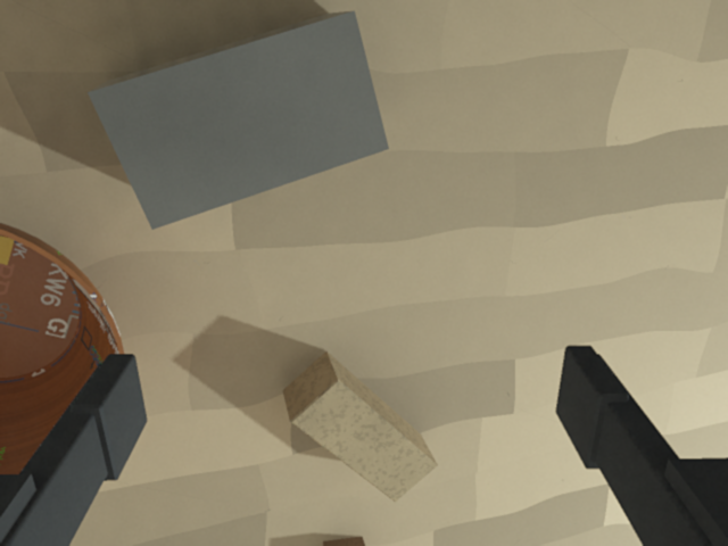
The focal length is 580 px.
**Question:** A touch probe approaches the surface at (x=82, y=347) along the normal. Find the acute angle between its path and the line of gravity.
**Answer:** roughly 61 degrees

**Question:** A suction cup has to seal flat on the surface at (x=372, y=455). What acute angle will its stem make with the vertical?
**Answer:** roughly 0 degrees

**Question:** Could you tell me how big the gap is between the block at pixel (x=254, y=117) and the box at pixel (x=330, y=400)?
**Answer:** roughly 10.6 centimetres

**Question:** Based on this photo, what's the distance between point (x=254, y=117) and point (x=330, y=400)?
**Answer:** roughly 14.5 centimetres

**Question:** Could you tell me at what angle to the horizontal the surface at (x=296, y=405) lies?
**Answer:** roughly 90 degrees

